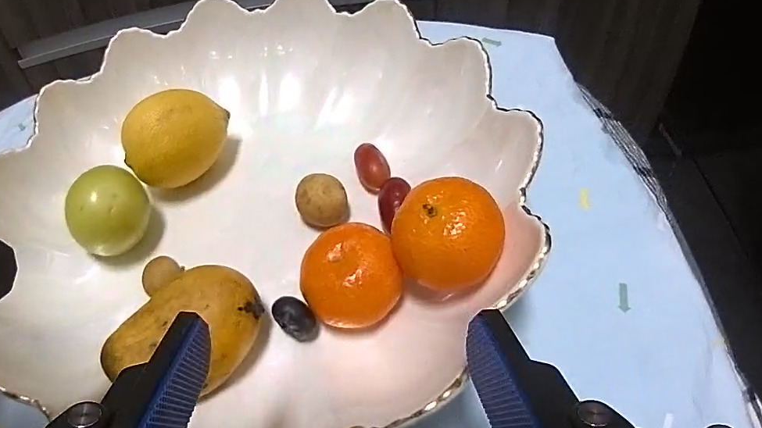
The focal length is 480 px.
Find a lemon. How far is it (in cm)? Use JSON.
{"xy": [176, 130], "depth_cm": 24.2}
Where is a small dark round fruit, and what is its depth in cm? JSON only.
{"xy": [298, 321], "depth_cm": 20.3}
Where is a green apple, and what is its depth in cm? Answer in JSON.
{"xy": [106, 201], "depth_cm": 22.7}
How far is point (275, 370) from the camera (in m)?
0.20
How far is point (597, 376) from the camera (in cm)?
18.5
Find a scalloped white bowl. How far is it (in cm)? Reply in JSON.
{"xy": [311, 81], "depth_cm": 29.7}
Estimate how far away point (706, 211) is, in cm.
58.3
